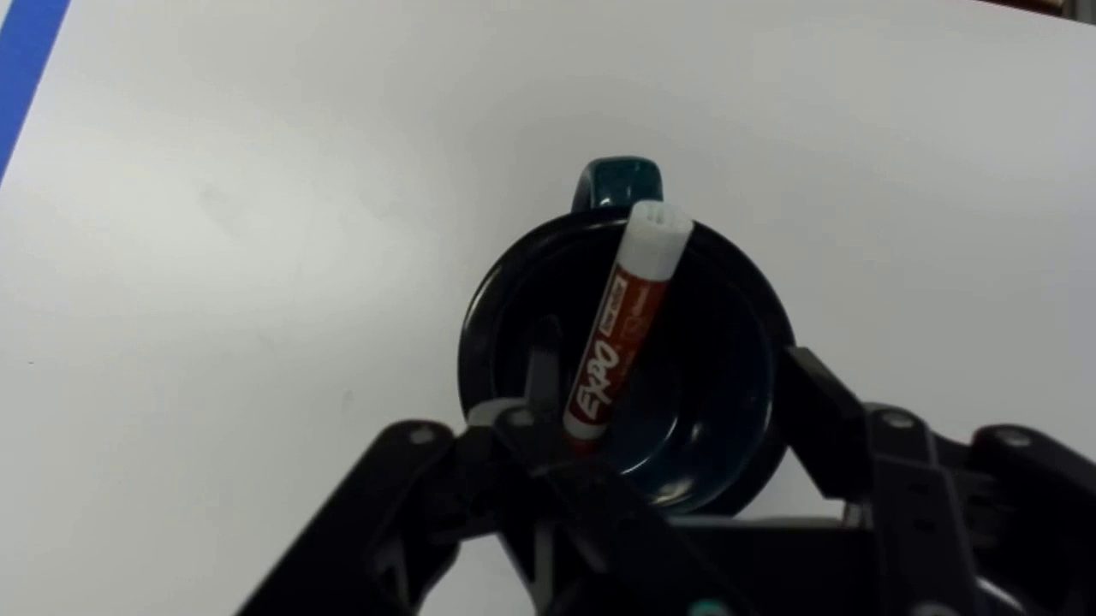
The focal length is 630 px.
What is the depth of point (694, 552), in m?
0.079
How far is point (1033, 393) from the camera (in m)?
0.299
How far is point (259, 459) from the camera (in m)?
0.258
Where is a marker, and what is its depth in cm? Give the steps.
Pixel: (615, 329)
Edge pixels: (596, 316), (647, 334)
Apparent size = sqrt((647 - 596)^2 + (334 - 316)^2) = 54 px
Actual size: about 1.7 cm
Distance from the camera = focal length * actual size / apparent size = 630 * 1.7 / 54 = 19.8 cm
